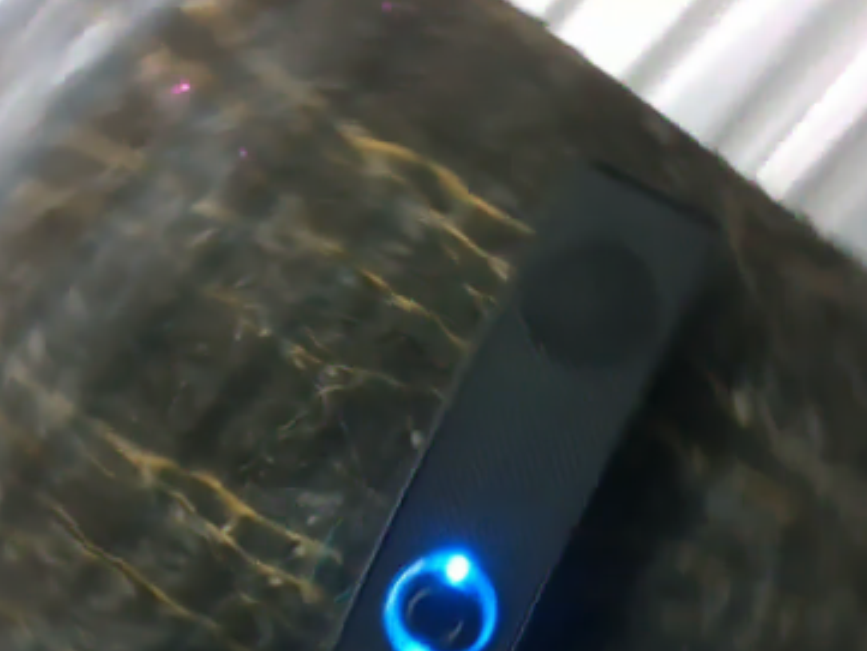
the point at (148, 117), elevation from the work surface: 0 mm
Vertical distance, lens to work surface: 404 mm
